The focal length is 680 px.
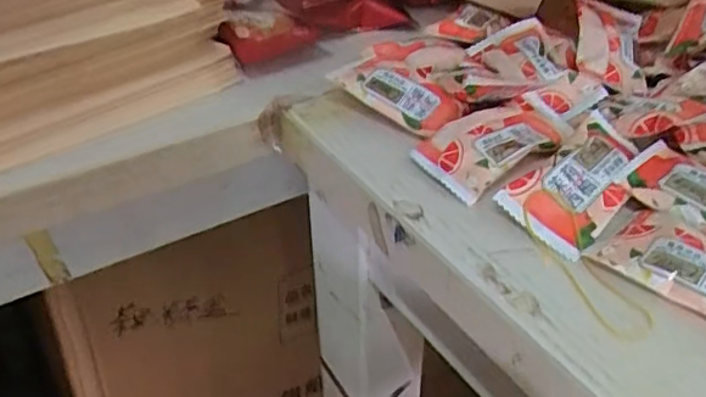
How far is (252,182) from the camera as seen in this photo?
0.374 meters

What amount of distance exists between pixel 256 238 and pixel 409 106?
0.239 m

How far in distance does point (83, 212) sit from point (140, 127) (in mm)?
50

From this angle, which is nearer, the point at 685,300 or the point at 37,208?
the point at 685,300

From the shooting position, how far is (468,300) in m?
0.256

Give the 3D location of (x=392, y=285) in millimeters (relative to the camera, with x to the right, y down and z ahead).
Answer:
(20, 45, 351)

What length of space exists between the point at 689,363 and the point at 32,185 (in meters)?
0.267

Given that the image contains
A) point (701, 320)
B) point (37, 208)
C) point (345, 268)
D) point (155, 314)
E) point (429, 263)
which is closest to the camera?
point (701, 320)

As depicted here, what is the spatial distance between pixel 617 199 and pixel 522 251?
48mm

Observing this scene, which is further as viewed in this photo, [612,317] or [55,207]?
[55,207]

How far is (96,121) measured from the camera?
1.077 feet

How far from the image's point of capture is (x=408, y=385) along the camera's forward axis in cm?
44.3

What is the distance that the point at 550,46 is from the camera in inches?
14.37

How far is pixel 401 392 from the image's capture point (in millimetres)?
445

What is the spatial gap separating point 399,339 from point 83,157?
0.204 meters

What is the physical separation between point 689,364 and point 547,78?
155 millimetres

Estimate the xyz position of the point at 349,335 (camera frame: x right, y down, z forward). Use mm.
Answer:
(-2, 80, 397)

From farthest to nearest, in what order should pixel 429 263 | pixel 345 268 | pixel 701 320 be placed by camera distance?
pixel 345 268, pixel 429 263, pixel 701 320

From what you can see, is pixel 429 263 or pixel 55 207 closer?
pixel 429 263

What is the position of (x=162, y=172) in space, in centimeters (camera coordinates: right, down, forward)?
(-9.1, -1.3, 32.8)

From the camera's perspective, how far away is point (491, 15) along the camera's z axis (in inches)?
16.02

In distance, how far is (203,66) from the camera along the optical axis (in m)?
0.359

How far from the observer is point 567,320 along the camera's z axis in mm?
234
